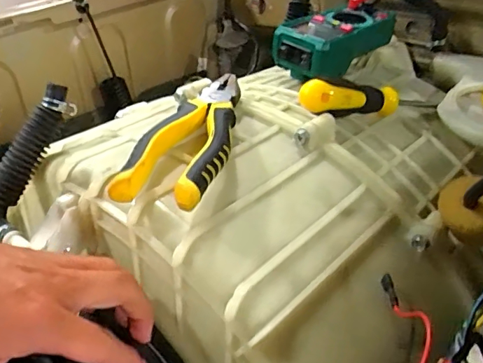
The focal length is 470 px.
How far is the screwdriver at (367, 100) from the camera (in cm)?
42.4
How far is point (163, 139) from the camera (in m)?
0.33
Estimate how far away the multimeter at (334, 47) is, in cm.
48.5
